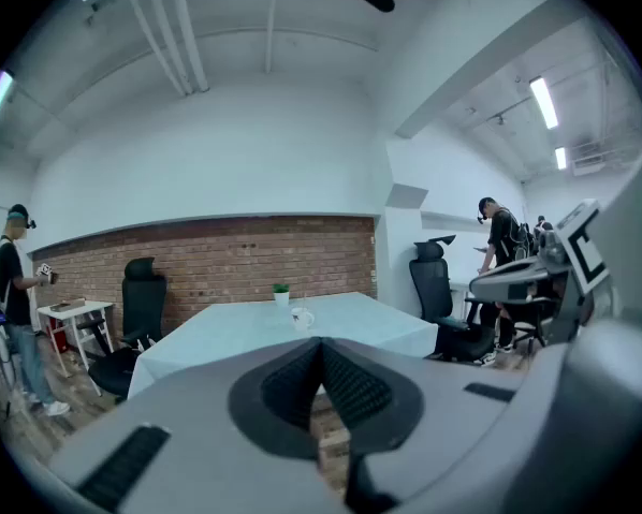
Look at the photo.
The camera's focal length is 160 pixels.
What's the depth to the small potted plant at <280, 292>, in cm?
106.9 centimeters or so.
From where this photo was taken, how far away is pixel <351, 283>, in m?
1.393 meters.
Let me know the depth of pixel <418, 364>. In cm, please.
6.3 centimeters.
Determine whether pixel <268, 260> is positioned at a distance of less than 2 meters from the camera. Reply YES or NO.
YES
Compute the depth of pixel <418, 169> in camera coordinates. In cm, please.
About 121.6 centimeters from the camera.
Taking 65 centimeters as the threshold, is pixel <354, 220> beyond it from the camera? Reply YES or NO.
YES
